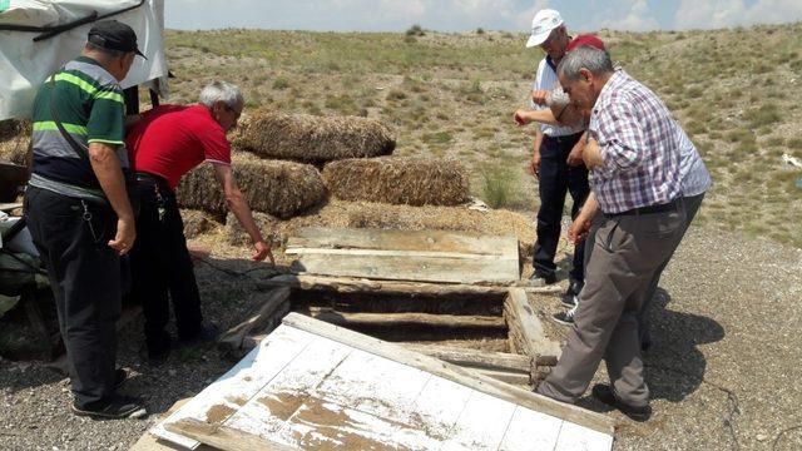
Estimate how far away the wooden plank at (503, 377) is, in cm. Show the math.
Opposite edges: (471, 369), (529, 376)
Actual span ≈ 37.3 cm
Span in pixels = √((529 - 471)² + (376 - 369)²) = 58 px
Focal length ≈ 670 px
Depth = focal length × actual span / span in pixels = 670 × 37.3 / 58 = 430.9 cm
